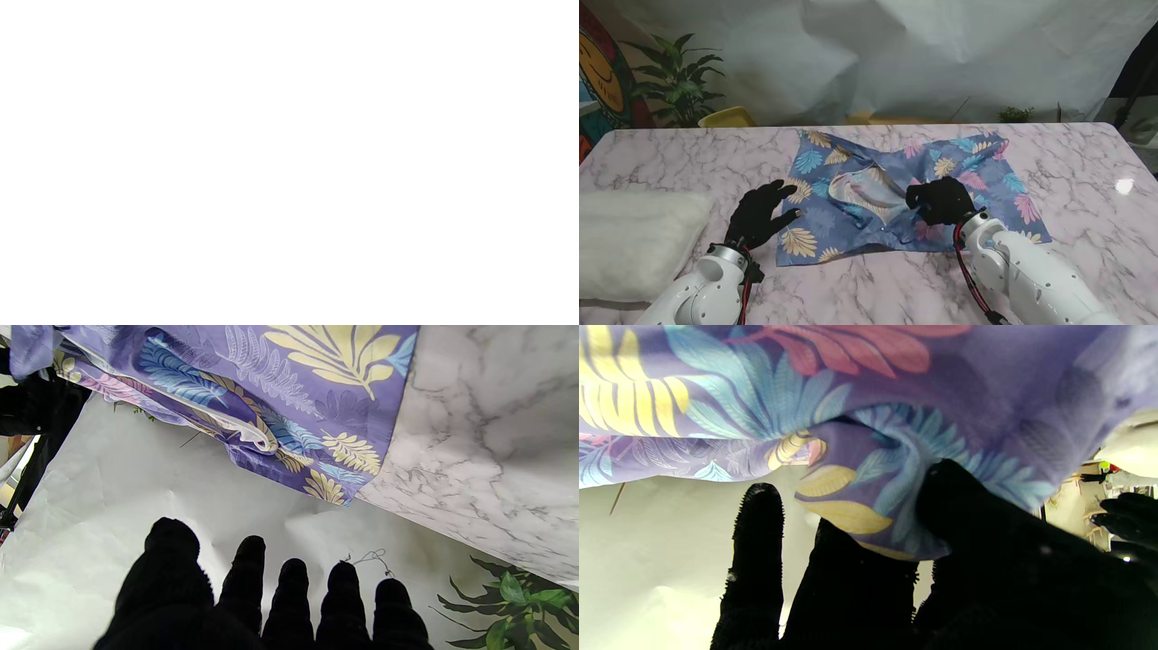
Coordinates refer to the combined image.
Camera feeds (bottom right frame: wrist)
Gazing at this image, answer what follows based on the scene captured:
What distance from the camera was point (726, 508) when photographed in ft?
1.63

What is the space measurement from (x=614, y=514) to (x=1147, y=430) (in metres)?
0.85

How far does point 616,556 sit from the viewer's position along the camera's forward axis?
380 mm

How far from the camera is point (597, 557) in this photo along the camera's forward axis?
1.204 feet

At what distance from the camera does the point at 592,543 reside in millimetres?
368

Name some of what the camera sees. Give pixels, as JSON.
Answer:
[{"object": "printed cloth", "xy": [868, 505]}]

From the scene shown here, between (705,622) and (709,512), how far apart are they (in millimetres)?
203

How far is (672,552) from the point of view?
0.42m

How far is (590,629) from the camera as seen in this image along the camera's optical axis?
1.147 ft

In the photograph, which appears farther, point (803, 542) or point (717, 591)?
point (803, 542)

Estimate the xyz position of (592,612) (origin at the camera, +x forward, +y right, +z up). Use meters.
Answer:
(0.353, -0.397, -0.180)

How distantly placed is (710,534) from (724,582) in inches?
3.79

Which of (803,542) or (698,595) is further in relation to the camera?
(803,542)

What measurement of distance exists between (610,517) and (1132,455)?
84.2cm

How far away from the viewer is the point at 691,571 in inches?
17.28

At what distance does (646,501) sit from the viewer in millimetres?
418

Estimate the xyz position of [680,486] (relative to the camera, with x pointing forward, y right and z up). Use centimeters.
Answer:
(45.2, -33.5, 0.7)
